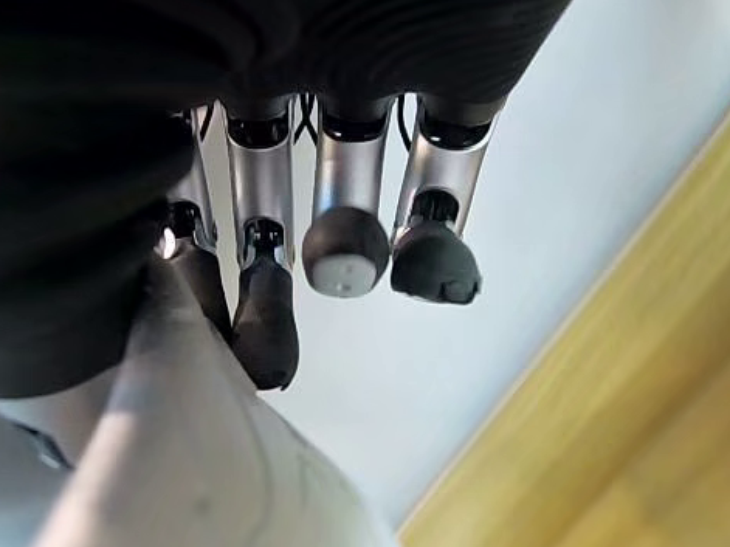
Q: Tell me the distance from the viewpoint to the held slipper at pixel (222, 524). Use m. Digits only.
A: 0.063
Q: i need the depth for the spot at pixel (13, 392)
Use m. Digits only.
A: 0.057
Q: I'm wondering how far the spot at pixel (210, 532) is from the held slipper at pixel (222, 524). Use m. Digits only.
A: 0.002
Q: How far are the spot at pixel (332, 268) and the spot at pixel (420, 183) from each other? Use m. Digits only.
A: 0.031
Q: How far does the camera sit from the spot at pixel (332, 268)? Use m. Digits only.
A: 0.122
